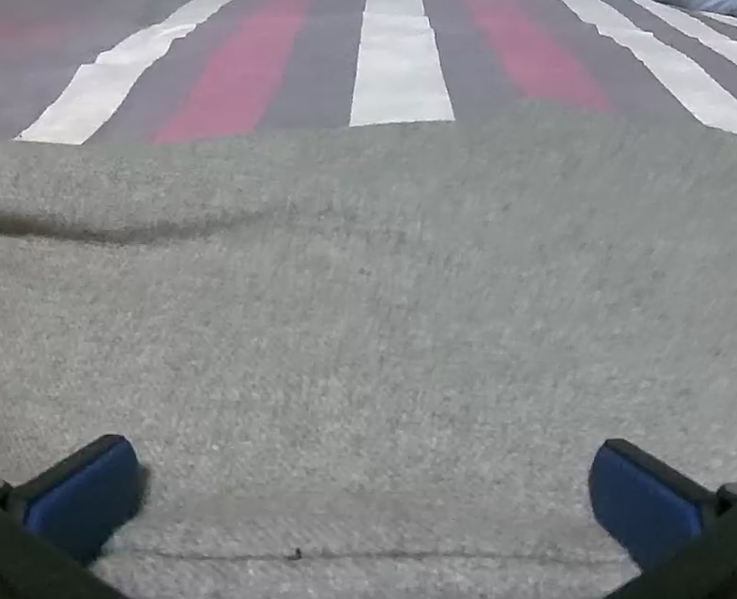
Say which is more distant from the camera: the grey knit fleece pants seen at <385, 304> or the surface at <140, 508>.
the grey knit fleece pants seen at <385, 304>
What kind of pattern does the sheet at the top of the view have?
Stripes
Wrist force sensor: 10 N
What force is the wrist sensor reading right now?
The wrist force sensor reads 10 N.
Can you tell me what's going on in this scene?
A large piece of soft grey fabric is spread out over most of the view, with a fold on the left and a seam near the bottom. Behind it is a patterned cloth, and the two open fingers of a gripper reach in from the lower corners.
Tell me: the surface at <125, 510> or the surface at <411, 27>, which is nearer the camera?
the surface at <125, 510>
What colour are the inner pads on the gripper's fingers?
The pads are dark blue.
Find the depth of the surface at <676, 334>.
18.8 cm
